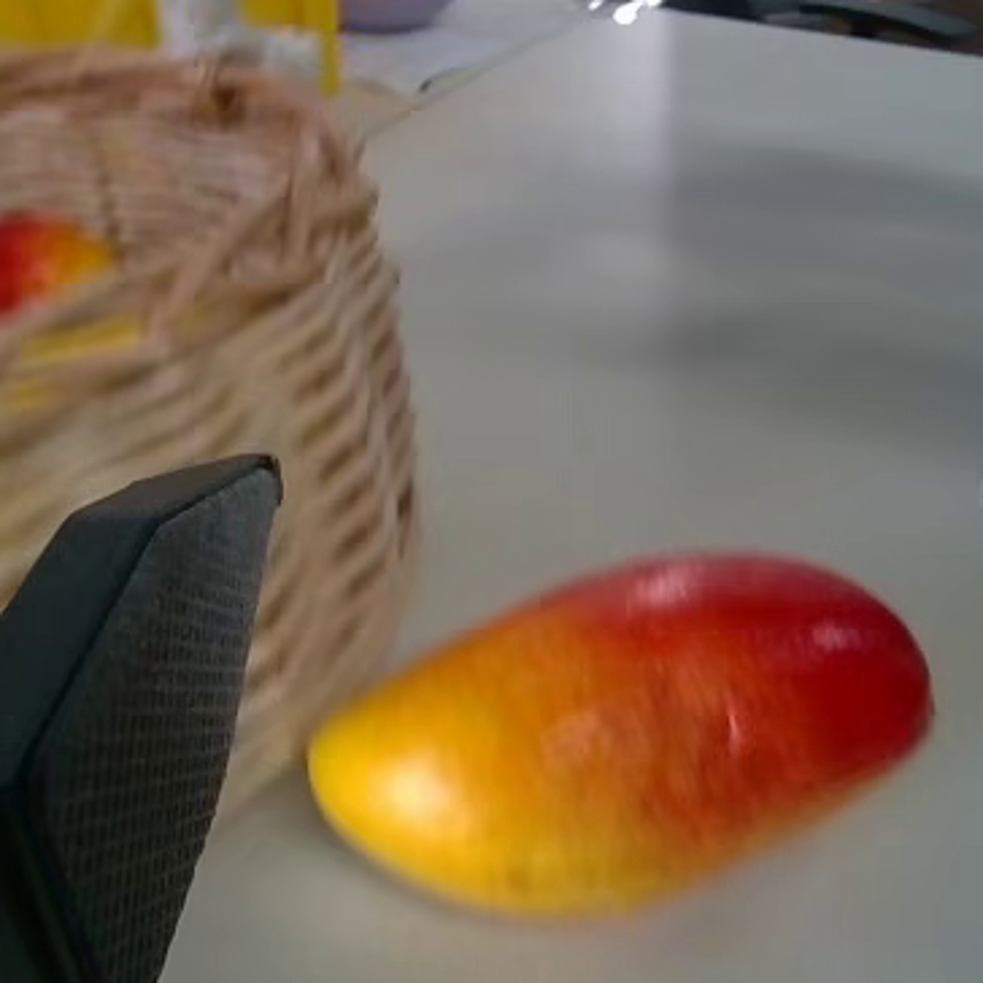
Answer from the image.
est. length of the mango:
101 mm
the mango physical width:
53 mm
